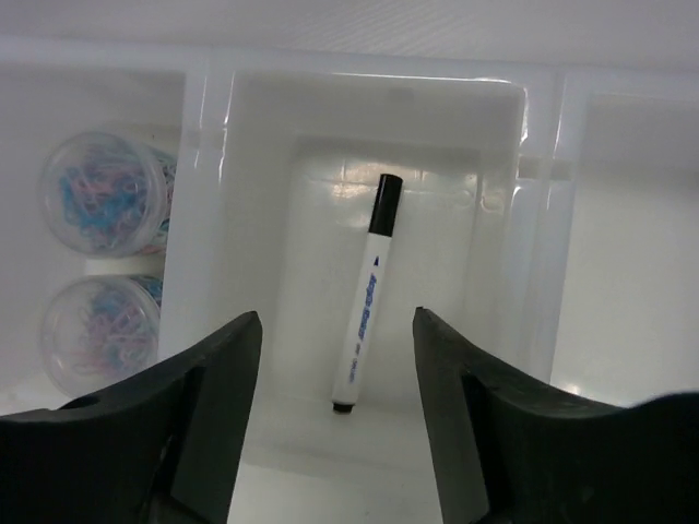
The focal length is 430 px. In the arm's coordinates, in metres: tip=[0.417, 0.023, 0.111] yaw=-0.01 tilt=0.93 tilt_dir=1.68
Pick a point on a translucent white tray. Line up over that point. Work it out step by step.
Translucent white tray: pixel (547, 218)
Spot straight below the gripper: (367, 308)
Gap right in the image ≈ 0.071 m
Gap up in the image ≈ 0.033 m
Image right, in the arm's axes = (cos(yaw), sin(yaw)) = (cos(-0.01), sin(-0.01)) = (1.000, -0.010)
Image up, in the arm's axes = (-sin(yaw), cos(yaw)) = (0.010, 1.000)
Move = gap right × image right + gap up × image up = 0.071 × (1.000, -0.010) + 0.033 × (0.010, 1.000) = (0.071, 0.032) m
Goal = tip + move = (0.417, 0.023) + (0.071, 0.032) = (0.488, 0.055) m
Distance to move = √(0.071² + 0.032²) = 0.078 m
Lined up to begin with (within 0.02 m)? 0.078 ≥ 0.02, so no
